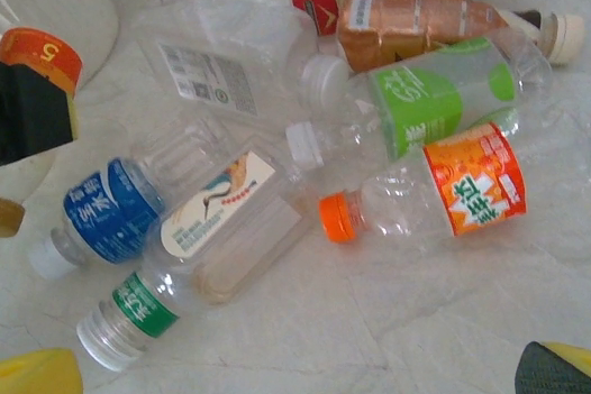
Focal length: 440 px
If the robot shifts sideways to the camera's left, does it go toward or away from the blue-labelled bottle seen at x=110, y=209?
[A] toward
[B] away from
[A]
Sweeping a vertical line from the image's left edge toward its right, would it reach the white-labelled bottle seen at x=249, y=211 before the blue-labelled bottle seen at x=110, y=209?
[A] no
[B] yes
[A]
